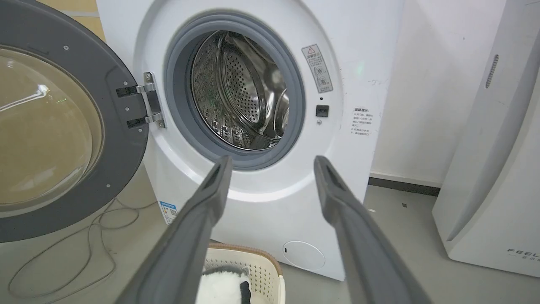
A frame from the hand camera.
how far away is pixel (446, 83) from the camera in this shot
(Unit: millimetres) 677 mm
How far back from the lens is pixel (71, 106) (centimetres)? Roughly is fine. 38 cm
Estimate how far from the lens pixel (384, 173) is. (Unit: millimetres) 888 mm
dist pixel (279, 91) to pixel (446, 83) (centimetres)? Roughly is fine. 56 cm
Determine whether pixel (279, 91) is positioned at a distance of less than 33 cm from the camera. no
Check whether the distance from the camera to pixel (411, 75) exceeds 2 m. no
